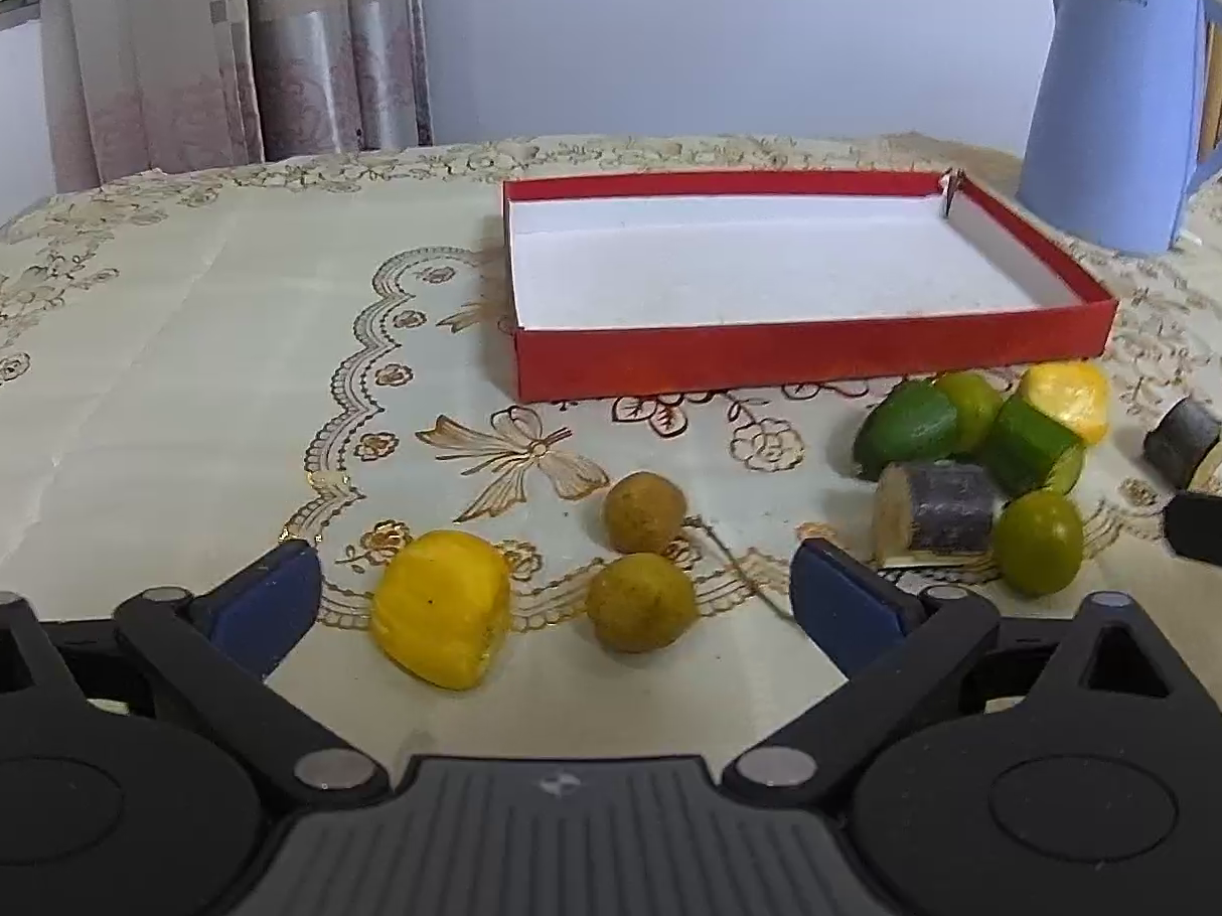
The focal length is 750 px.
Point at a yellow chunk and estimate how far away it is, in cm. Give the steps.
Pixel: (438, 621)
Endpoints: (383, 574), (504, 635)
Apparent size = sqrt((504 - 383)^2 + (635 - 574)^2) = 136 px
Physical size ≈ 3.9 cm
Distance = focal length * physical size / apparent size = 750 * 3.9 / 136 = 21.5 cm
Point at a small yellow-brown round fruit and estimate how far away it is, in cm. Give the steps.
Pixel: (644, 507)
Endpoints: (603, 512), (685, 512)
Apparent size = 685 - 603 = 82 px
Physical size ≈ 2.7 cm
Distance = focal length * physical size / apparent size = 750 * 2.7 / 82 = 24.7 cm
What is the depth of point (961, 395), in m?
0.265
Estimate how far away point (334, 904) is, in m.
0.043
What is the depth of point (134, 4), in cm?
68.4
